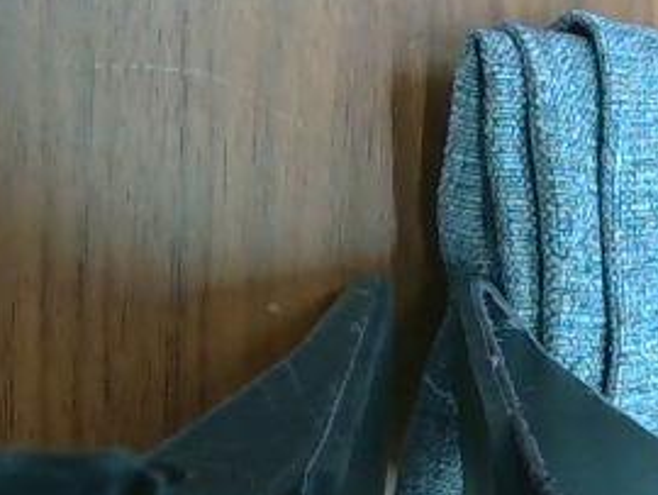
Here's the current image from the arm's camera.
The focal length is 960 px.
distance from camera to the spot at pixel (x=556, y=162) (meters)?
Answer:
Depth: 0.135 m.
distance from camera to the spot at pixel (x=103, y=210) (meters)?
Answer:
Depth: 0.136 m.
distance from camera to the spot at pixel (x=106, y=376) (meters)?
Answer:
Depth: 0.138 m.
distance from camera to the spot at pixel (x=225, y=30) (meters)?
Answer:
Depth: 0.140 m.
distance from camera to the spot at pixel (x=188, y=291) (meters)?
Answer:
Depth: 0.142 m.
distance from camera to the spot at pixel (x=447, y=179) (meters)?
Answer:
Depth: 0.144 m.
